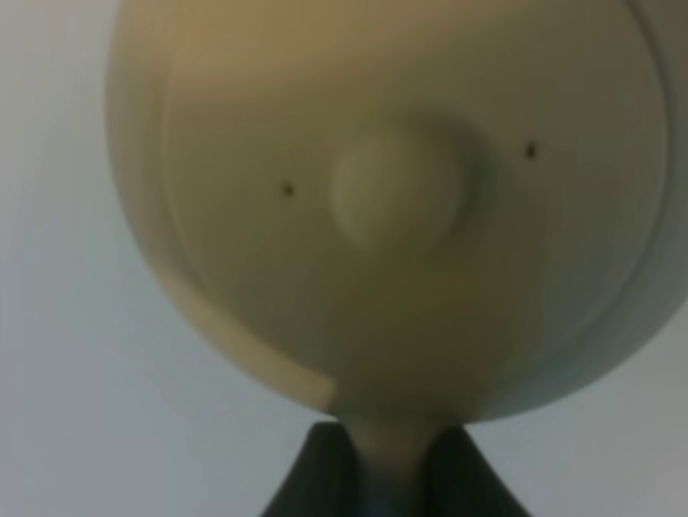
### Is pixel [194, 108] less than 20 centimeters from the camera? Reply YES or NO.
YES.

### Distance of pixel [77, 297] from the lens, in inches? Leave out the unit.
10.5

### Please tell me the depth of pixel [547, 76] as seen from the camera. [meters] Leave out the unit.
0.098

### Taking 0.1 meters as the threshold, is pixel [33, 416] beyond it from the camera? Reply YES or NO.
YES.

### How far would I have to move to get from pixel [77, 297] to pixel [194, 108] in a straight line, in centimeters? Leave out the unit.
17.8

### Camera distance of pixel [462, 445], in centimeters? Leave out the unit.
10.9

